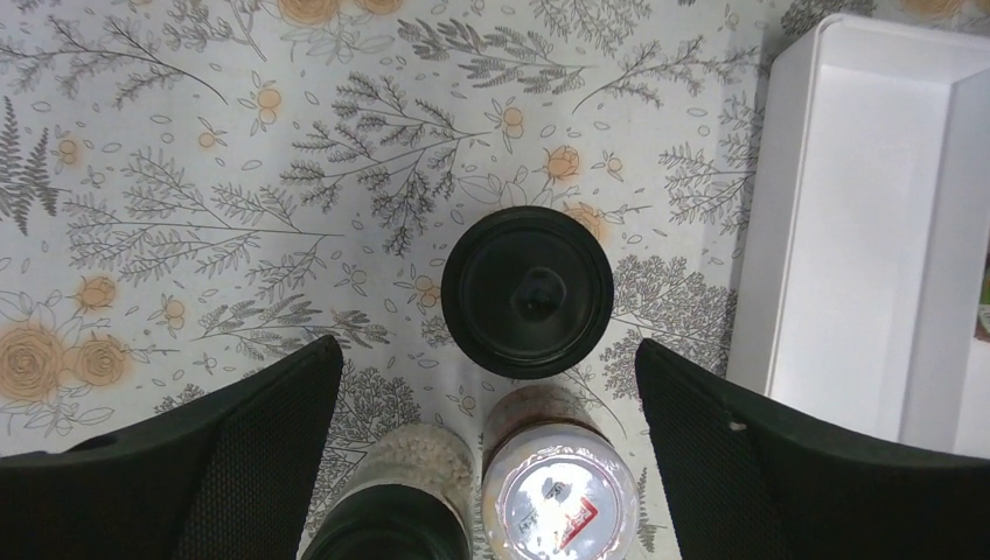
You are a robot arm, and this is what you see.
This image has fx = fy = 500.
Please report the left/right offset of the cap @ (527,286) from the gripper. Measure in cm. right by 1.2 centimeters
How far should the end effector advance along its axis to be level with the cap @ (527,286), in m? about 0.028 meters
